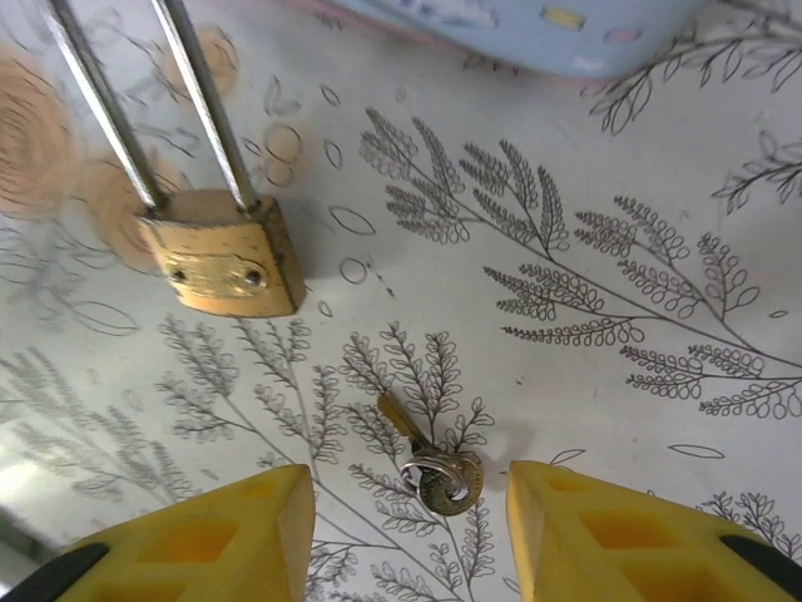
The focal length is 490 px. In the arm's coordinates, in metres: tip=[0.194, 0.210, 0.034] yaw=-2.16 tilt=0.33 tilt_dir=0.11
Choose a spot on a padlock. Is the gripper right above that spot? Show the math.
Padlock: pixel (218, 243)
Spot straight below the gripper: (431, 430)
Gap right in the picture ≈ -0.037 m
Gap up in the picture ≈ 0.047 m
Picture right, in the arm's axes = (cos(yaw), sin(yaw)) = (cos(-2.16), sin(-2.16)) = (-0.556, -0.831)
Picture up, in the arm's axes = (-sin(yaw), cos(yaw)) = (0.831, -0.556)
Move = gap right * picture right + gap up * picture up = -0.037 * (-0.556, -0.831) + 0.047 * (0.831, -0.556) = (0.060, 0.005) m
New position = tip + move = (0.194, 0.210) + (0.060, 0.005) = (0.254, 0.215) m
Length of the move = sqrt(0.060^2 + 0.005^2) = 0.060 m
Lined up (within 0.02 m)? 0.060 >= 0.02, so no
